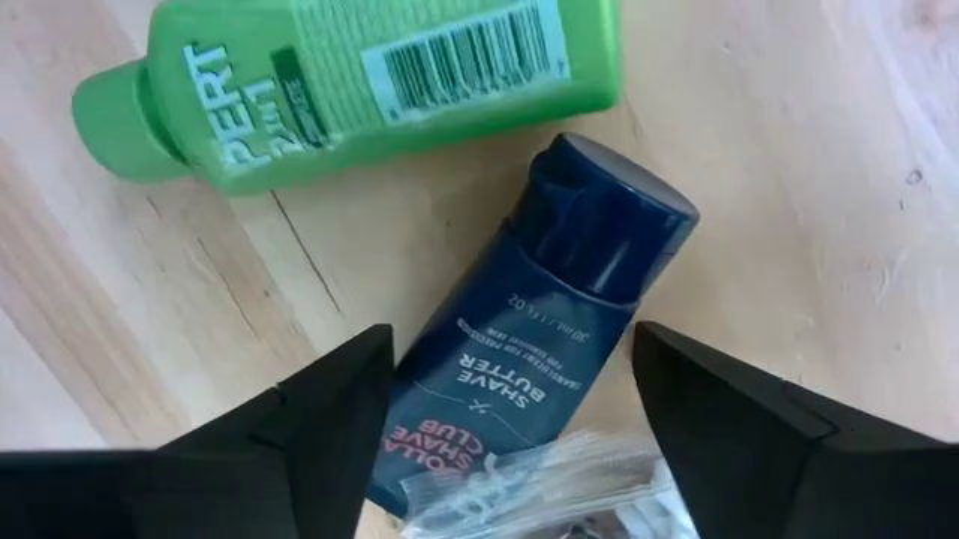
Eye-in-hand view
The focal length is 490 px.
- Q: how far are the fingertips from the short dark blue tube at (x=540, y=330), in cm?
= 2.7
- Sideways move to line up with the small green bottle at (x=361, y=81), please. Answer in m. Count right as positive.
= -0.028
